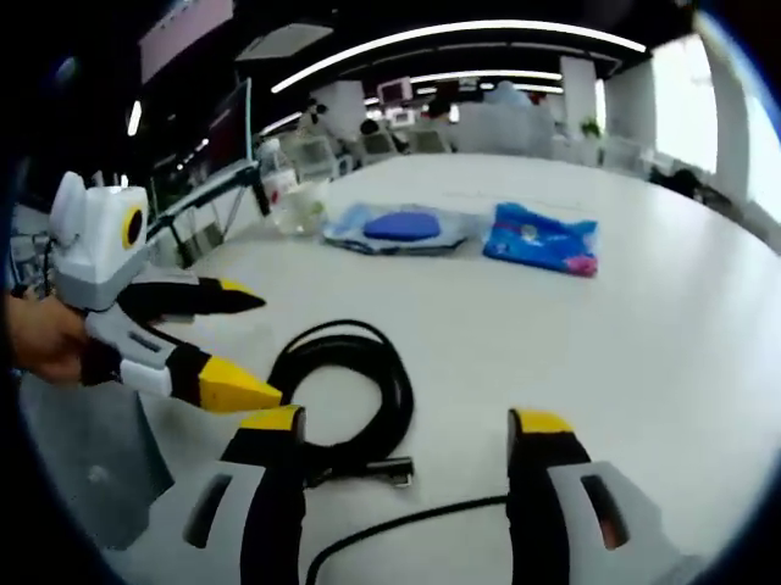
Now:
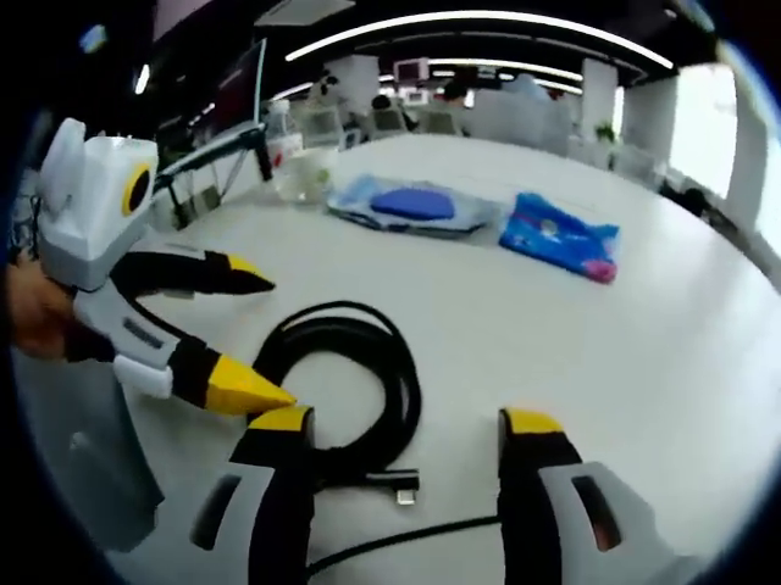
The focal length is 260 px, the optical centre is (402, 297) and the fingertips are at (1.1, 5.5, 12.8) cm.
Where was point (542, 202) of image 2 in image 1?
[521, 210]
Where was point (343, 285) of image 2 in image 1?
[341, 308]
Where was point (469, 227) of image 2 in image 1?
[453, 242]
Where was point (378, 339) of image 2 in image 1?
[371, 348]
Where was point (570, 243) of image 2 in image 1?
[551, 244]
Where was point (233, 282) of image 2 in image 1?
[228, 304]
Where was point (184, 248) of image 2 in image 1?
[181, 276]
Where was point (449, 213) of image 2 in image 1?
[435, 231]
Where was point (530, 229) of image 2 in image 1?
[511, 236]
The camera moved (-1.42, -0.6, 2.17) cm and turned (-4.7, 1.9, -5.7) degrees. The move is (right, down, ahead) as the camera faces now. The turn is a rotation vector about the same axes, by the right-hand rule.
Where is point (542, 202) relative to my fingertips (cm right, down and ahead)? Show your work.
Same point in image 1: (521, 210)
Lens distortion: too large to triangulate
Estimated depth: about 23.9 cm
Right of the camera: about 15.2 cm
Down from the camera: about -10.3 cm
From the fingertips = (right, down, depth) - fingertips = (15.2, -10.3, 23.9) - (1.1, 5.5, 12.8) = (14.1, -15.8, 11.1) cm
Between the fingers? no
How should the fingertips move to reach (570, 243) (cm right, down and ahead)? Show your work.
Same point in image 1: (551, 244)
Lens distortion: too large to triangulate
Estimated depth: about 22.8 cm
Right of the camera: about 17.8 cm
Down from the camera: about -5.7 cm
From the fingertips = (right, down, depth) - fingertips = (17.8, -5.7, 22.8) - (1.1, 5.5, 12.8) = (16.7, -11.2, 10.0) cm
Between the fingers? no
